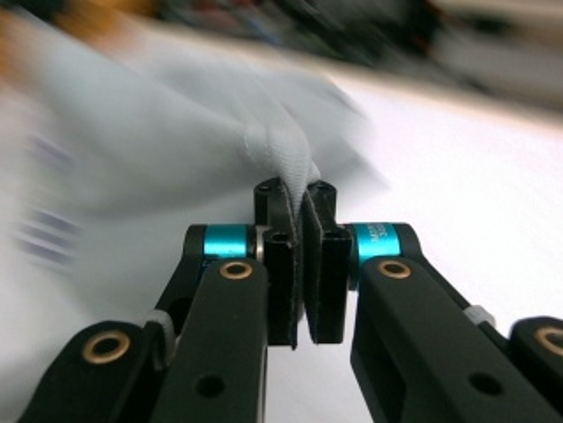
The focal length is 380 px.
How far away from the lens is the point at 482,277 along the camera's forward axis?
23.0cm

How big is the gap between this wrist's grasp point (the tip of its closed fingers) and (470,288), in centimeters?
15.7

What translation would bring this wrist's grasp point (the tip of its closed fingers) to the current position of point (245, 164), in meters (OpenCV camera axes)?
(-0.017, -0.027, 0.058)

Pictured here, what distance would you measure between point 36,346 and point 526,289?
264 millimetres

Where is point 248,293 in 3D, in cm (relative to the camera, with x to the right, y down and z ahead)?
(-0.6, 1.4, 6.7)

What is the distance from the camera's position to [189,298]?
0.075 meters

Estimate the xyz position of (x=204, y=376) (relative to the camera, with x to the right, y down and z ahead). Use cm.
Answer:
(-1.0, 2.2, 4.9)

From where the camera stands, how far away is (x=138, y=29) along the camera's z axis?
1.636 ft

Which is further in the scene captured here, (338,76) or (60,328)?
(338,76)

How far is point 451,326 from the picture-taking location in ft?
0.197

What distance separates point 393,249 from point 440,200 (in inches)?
8.40

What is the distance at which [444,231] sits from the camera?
256 mm

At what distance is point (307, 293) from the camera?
9.9 cm

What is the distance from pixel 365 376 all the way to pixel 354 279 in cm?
2.1

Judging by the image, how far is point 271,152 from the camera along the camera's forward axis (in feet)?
0.498

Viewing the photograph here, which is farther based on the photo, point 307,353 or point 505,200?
point 505,200

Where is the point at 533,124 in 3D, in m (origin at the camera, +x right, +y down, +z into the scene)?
(0.240, -0.083, 0.380)

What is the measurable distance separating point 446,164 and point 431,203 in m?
0.056

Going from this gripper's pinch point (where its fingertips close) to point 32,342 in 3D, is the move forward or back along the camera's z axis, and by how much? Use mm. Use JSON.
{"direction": "forward", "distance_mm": 66}

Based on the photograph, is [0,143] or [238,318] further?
[0,143]

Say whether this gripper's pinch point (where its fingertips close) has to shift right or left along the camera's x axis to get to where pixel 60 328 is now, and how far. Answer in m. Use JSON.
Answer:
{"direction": "left", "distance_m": 0.113}

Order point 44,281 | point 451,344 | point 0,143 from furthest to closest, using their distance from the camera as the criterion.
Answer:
point 0,143
point 44,281
point 451,344

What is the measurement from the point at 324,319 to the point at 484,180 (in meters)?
0.259

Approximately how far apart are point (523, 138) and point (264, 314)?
37.6cm

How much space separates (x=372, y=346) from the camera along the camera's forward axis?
0.074 meters

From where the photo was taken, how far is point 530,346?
0.189 feet

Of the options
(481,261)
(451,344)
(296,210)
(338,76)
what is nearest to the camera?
(451,344)
